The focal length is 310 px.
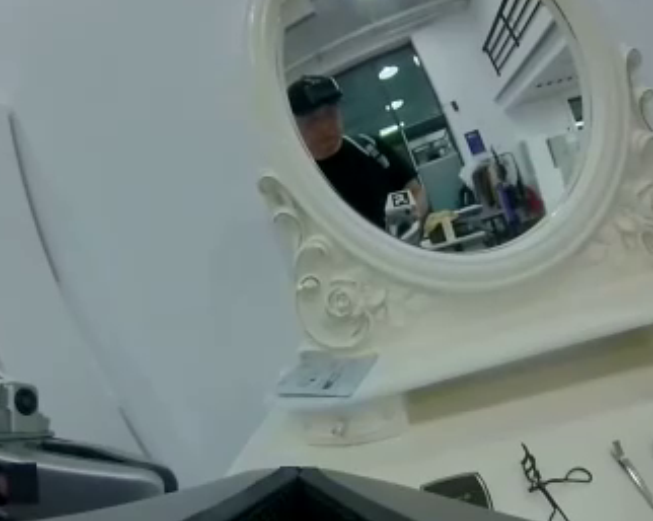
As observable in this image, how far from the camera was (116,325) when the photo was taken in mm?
673

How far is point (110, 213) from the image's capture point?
62.1cm

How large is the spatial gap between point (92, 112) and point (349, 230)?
2.204ft

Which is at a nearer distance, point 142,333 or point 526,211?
point 526,211

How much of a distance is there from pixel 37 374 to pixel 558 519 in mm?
1027

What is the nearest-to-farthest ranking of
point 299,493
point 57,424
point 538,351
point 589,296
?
1. point 299,493
2. point 538,351
3. point 589,296
4. point 57,424

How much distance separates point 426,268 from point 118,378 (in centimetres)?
83.5

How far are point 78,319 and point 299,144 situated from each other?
77.6 centimetres

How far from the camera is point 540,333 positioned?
33.9 centimetres

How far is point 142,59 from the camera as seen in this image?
0.545 metres

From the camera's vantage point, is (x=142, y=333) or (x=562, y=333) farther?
(x=142, y=333)

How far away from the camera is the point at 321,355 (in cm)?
50.8

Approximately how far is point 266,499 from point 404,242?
422 mm

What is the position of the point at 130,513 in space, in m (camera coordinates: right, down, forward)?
(-0.048, 0.060, 0.050)

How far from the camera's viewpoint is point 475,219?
0.460 meters

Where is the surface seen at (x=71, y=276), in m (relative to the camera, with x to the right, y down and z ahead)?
(-0.690, 0.019, 0.688)

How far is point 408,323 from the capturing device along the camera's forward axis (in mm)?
469

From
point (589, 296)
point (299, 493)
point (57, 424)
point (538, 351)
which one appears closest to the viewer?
point (299, 493)

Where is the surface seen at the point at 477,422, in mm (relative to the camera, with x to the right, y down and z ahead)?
(205, 208, 349)

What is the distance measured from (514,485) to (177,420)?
2.512 ft

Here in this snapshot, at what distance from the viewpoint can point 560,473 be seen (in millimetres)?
220

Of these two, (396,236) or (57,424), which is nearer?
(396,236)

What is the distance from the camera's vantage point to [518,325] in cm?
39.3
